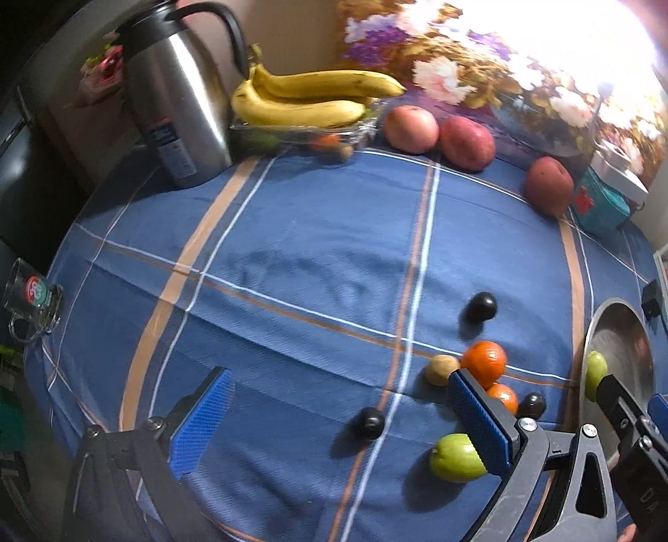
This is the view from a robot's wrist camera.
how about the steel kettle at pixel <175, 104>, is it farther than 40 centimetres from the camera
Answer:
No.
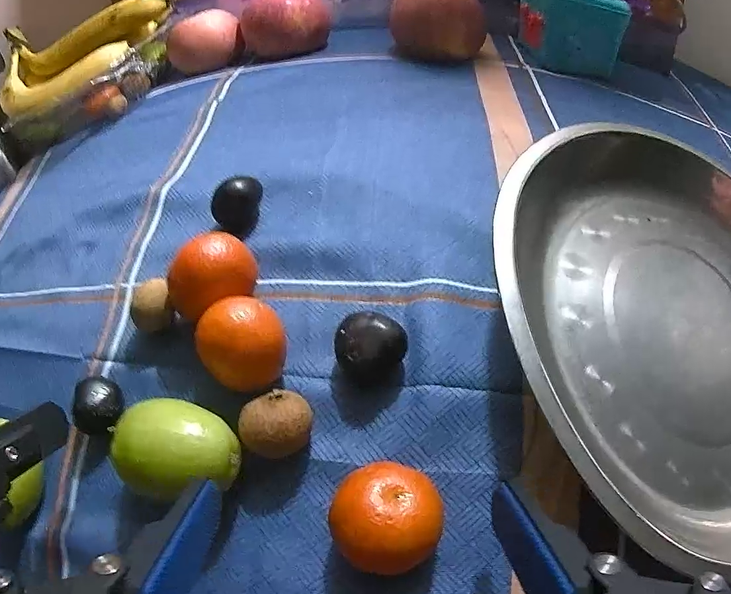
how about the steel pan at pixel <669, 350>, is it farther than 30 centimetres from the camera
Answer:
No.
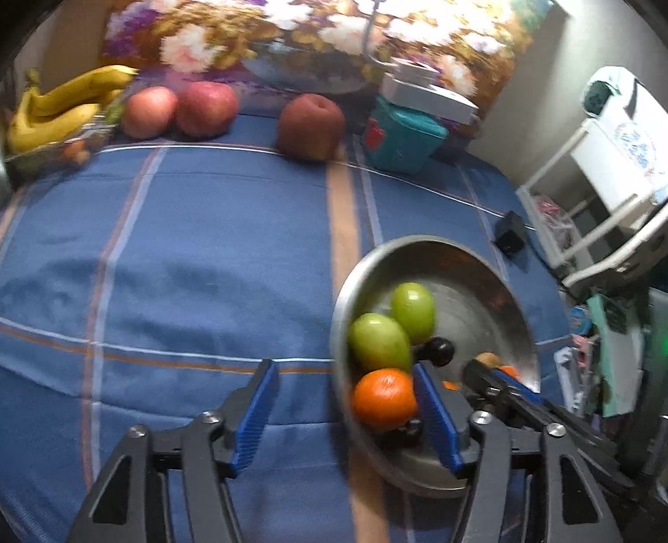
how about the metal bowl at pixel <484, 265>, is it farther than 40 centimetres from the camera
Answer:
No.
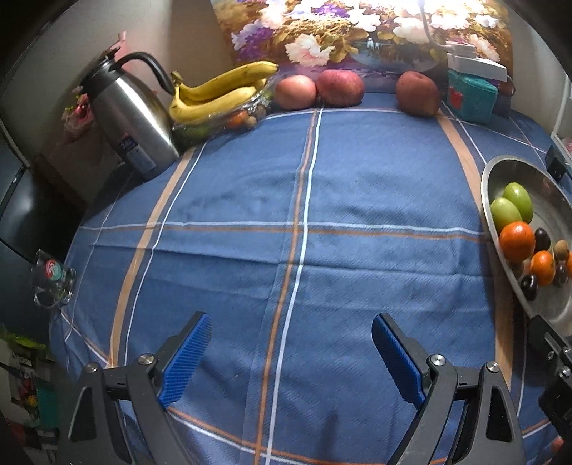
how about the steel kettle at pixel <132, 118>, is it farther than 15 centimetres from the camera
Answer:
Yes.
